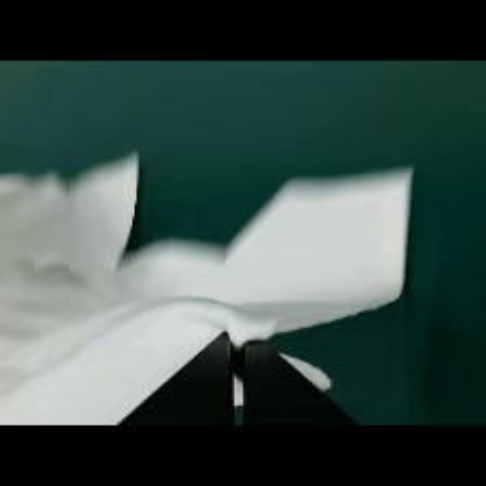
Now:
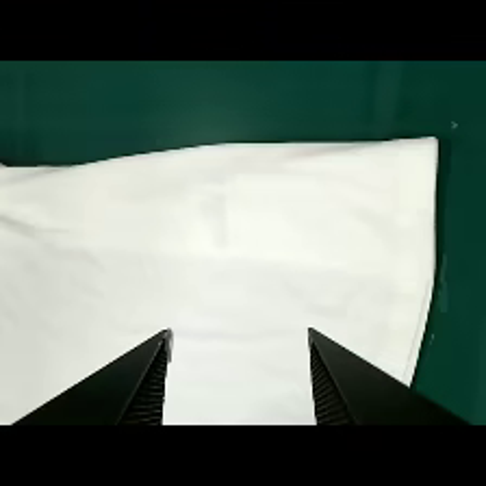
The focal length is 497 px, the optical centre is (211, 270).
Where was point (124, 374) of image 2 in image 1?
on the gripper
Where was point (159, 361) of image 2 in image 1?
on the gripper
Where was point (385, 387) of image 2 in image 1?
on the gripper
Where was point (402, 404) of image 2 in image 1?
on the gripper
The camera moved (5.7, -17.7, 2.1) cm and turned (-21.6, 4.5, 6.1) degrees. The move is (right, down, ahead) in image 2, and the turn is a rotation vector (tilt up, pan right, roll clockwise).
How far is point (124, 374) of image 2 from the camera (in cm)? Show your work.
Match in image 1: it moves with the camera, so can't triangulate
Estimated depth ≈ 12.9 cm
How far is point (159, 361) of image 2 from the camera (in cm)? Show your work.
Match in image 1: it moves with the camera, so can't triangulate
Estimated depth ≈ 15.1 cm
